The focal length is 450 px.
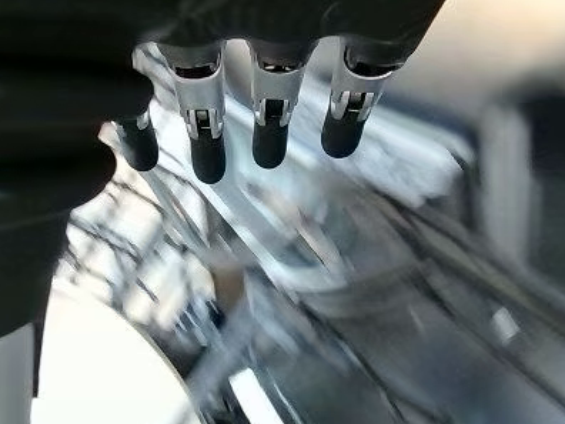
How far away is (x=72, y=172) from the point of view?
0.068m

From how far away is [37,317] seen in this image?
107 millimetres

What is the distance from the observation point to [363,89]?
5.99 inches

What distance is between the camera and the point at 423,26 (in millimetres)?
101

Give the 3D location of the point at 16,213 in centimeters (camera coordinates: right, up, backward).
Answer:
(-3.8, 0.0, -6.1)

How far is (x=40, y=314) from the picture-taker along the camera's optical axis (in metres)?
0.107

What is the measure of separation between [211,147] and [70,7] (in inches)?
4.84

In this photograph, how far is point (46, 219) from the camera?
68 millimetres

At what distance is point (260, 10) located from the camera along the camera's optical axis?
0.269 feet

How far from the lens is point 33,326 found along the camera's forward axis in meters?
0.107

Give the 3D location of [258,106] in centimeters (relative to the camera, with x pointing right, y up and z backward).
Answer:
(-0.9, 3.6, -16.3)

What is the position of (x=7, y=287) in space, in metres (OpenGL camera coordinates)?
(-0.056, -0.015, -0.084)

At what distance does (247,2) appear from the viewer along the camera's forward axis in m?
0.079
